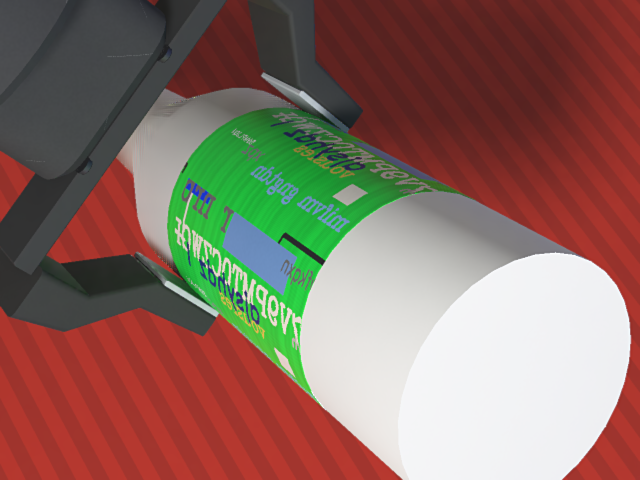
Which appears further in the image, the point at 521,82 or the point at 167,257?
the point at 521,82

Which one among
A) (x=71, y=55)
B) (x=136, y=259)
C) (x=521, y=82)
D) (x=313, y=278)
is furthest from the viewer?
(x=521, y=82)

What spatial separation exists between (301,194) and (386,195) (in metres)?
0.023

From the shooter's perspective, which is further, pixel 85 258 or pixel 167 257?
pixel 85 258

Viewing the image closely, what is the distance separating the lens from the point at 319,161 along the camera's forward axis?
0.294 m

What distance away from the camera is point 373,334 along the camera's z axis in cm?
24.5

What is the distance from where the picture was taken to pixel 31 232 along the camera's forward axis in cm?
30.2

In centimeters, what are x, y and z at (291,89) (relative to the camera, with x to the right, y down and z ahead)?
(-0.8, -4.0, 32.7)

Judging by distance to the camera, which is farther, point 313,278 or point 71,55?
point 71,55

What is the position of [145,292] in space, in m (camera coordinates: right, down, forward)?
(-0.046, 0.014, 0.320)

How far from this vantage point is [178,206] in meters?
0.323

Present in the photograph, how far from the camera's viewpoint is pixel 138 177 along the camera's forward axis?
1.133ft

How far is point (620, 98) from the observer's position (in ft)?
1.688

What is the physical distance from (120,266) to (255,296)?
0.194 ft

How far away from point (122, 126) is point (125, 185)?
200 mm

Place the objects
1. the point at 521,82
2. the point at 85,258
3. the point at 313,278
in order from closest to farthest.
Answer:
the point at 313,278 → the point at 85,258 → the point at 521,82

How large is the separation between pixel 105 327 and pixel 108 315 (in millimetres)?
161

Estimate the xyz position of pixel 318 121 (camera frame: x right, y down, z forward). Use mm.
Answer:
(0, -32, 327)

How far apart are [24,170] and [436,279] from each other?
0.987 feet

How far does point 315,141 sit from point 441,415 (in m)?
0.091

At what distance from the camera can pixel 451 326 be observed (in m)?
0.235

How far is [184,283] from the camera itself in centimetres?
34.5

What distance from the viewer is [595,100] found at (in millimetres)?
514
